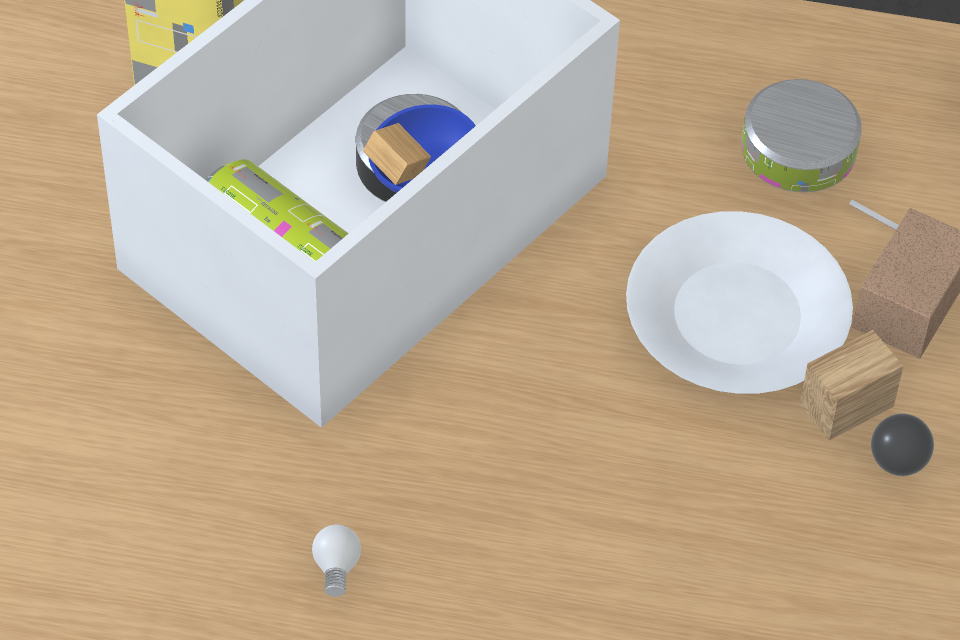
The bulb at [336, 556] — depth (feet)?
about 6.2 ft

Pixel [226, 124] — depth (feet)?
about 6.7 ft

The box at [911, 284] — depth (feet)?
about 6.6 ft

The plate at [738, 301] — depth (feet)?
about 6.7 ft

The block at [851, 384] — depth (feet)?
about 6.4 ft

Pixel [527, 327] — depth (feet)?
about 6.7 ft

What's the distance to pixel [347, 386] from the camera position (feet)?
about 6.5 ft

